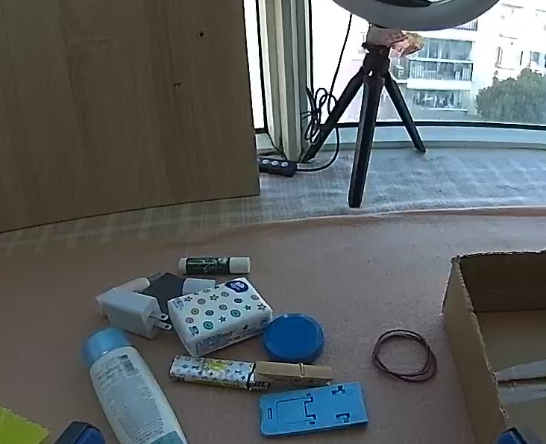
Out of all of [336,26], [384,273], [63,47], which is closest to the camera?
[384,273]

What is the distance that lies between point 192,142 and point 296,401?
1.111ft

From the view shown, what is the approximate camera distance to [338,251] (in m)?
0.470

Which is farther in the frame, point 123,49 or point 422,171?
point 422,171

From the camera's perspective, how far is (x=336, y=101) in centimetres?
57.9

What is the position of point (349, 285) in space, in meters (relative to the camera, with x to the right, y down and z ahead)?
(0.072, 0.059, 0.425)

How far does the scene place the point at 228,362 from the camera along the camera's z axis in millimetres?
348

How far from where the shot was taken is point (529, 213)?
0.508 m

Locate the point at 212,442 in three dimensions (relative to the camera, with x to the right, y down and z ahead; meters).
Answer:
(-0.045, 0.155, 0.299)

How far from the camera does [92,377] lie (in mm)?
330

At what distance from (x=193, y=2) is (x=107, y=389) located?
40.4cm

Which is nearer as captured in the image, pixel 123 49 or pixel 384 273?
pixel 384 273

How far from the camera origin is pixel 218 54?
0.500 m

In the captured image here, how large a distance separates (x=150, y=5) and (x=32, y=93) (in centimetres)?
17.7

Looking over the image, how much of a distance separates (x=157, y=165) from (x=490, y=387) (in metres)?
0.444

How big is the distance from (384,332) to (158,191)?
0.333 metres

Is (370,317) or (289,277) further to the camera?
(289,277)

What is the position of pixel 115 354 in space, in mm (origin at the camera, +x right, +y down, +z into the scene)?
(-126, 102, 340)

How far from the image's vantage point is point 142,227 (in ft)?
1.770

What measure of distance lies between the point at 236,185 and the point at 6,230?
1.088 ft

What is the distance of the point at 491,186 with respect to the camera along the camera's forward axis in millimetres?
571

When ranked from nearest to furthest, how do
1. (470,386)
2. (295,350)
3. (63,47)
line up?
(470,386)
(295,350)
(63,47)

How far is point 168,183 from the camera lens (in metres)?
0.562
